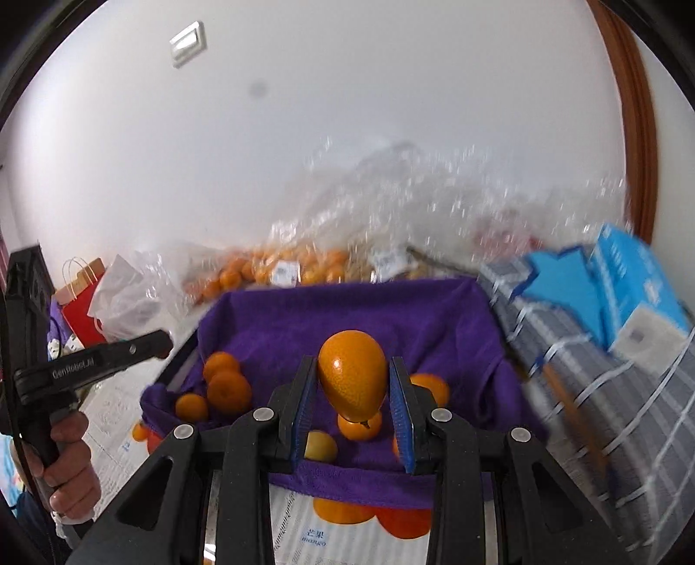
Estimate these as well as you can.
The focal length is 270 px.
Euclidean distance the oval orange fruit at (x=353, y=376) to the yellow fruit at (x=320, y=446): 8.9 cm.
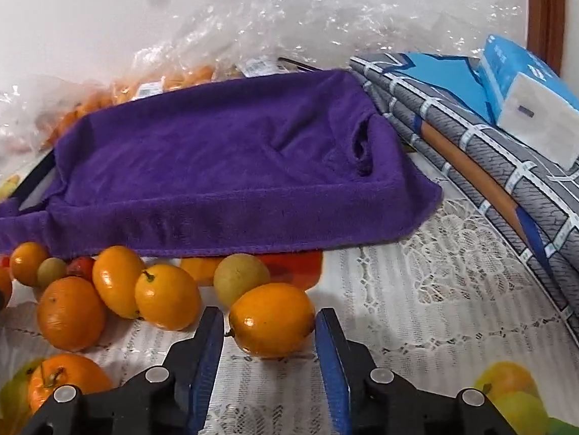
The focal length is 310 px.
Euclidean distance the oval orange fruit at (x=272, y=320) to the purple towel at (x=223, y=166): 15.2 cm.
